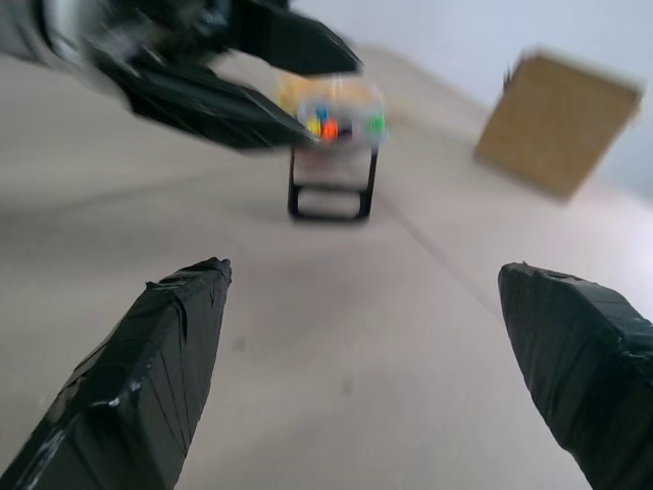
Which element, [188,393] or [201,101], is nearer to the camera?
[188,393]

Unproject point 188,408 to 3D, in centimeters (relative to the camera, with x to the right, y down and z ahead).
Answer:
(-2.5, 3.0, 7.4)

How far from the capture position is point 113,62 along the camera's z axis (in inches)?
5.53

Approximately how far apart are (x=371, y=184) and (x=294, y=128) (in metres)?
0.194

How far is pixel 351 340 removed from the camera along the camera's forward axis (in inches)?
9.16

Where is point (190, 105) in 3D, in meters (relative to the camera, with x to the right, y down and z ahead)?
(-0.045, -0.048, 0.138)

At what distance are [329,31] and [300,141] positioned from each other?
4.20 inches

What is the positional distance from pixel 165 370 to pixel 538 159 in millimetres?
489

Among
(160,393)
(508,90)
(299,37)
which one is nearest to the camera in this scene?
(160,393)

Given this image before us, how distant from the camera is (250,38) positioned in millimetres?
216

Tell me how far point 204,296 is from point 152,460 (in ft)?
0.104

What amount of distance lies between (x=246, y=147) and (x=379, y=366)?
140mm

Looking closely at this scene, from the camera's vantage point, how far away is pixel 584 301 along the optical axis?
0.071m

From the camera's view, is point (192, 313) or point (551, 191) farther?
point (551, 191)

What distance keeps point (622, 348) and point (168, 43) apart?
176 millimetres

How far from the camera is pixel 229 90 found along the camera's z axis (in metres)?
0.141

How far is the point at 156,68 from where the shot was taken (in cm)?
14.2

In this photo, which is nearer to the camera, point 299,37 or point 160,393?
point 160,393

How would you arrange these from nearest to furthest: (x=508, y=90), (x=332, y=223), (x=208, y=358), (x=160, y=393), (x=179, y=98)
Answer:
(x=160, y=393), (x=208, y=358), (x=179, y=98), (x=332, y=223), (x=508, y=90)

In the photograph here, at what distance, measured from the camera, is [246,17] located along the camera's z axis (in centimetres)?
20.9

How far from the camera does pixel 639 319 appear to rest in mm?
66

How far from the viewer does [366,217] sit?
0.334 m

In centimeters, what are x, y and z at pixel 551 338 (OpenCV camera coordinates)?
(4.5, 1.8, 7.9)
